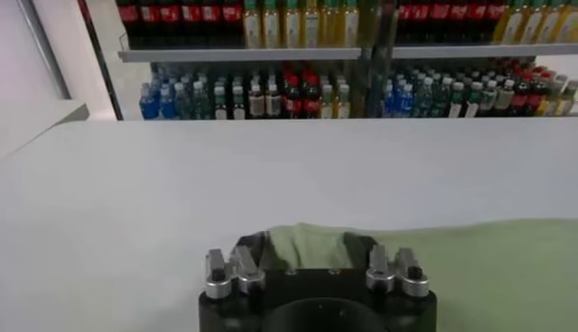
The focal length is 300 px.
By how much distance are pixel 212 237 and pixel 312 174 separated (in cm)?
10.2

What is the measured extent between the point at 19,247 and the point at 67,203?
0.148 ft

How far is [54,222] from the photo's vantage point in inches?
8.86

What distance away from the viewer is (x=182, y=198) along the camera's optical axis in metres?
0.247

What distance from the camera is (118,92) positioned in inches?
43.78

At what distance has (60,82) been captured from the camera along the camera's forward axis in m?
1.780

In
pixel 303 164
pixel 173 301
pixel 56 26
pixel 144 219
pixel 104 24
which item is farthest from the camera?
pixel 56 26

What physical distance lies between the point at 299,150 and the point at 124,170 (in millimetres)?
168

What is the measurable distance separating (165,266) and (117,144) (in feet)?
0.597

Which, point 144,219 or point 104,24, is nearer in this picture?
point 144,219

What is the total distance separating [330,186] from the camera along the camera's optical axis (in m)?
0.259

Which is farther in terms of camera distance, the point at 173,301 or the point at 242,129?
the point at 242,129

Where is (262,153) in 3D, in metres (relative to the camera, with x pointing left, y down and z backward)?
(0.027, -0.017, -0.299)

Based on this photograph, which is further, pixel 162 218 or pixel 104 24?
pixel 104 24

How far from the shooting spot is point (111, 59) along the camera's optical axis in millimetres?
1065

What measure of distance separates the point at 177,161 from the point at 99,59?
0.985 metres

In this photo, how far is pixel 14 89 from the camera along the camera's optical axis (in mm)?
1655

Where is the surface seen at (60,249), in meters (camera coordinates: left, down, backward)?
(0.159, 0.055, -0.205)

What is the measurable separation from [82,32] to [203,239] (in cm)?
205.1

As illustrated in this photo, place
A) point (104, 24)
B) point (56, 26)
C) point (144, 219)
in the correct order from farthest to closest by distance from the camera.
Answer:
1. point (56, 26)
2. point (104, 24)
3. point (144, 219)

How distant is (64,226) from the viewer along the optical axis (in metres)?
0.222

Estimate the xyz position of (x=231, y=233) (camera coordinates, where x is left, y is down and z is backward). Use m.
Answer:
(0.045, 0.049, -0.233)

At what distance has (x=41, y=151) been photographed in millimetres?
306
